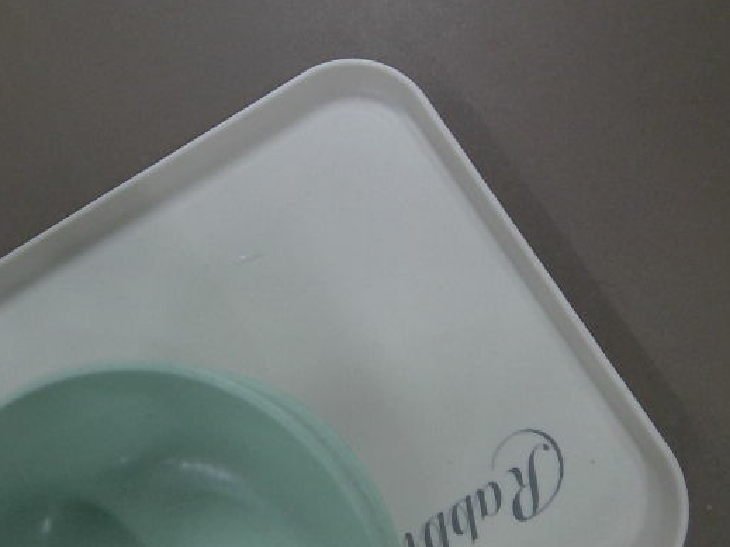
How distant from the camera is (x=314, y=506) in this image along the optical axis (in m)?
0.20

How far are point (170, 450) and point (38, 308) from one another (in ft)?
0.30

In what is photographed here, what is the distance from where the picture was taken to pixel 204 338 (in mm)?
250

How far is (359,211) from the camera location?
0.26 meters

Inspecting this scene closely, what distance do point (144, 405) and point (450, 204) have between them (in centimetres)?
13.4

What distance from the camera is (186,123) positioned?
26.9 centimetres

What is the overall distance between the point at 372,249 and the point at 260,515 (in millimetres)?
105

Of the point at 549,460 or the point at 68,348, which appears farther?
the point at 68,348

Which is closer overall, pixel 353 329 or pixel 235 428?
pixel 235 428

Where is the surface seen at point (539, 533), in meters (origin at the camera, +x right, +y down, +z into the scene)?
(0.061, 0.092, 0.229)

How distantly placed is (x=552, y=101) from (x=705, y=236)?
7.7cm

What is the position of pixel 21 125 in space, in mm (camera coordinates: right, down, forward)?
(-147, -63, 274)

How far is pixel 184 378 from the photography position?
0.19m

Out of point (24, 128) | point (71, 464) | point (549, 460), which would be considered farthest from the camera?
point (24, 128)

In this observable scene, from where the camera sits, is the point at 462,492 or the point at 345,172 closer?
the point at 462,492

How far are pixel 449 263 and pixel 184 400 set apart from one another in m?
0.11

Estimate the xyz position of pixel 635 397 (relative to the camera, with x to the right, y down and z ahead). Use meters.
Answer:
(0.097, 0.045, 0.237)

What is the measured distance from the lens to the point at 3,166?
0.27m

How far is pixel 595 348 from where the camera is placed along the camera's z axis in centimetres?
23.0

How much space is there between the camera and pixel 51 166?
0.885ft

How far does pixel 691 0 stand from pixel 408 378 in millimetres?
186

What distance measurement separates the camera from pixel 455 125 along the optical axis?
0.26 meters

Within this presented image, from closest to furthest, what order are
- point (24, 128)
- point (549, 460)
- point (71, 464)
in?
point (71, 464), point (549, 460), point (24, 128)
